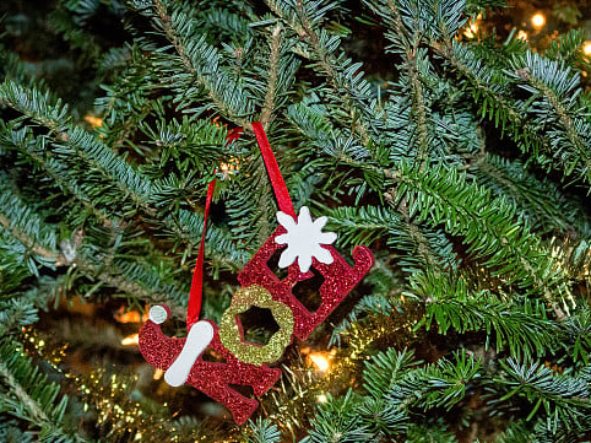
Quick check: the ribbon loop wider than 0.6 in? yes
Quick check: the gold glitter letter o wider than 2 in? no
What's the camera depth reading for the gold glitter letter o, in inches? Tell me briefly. 15.8 in from the camera.
